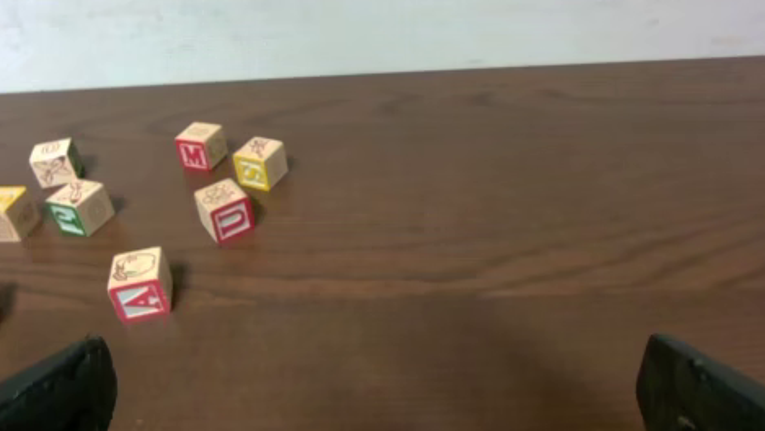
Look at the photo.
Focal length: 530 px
the yellow-edged cube at pixel [260, 164] width (real) (inches): 1.6
distance between the yellow-edged cube at pixel [260, 164] and the plain yellow cube at pixel [4, 213] (inches): 7.3
distance camera to the yellow-edged cube at pixel [260, 164] (inches): 16.3
range to the green-marked cube at pixel [79, 204] (inches): 14.9
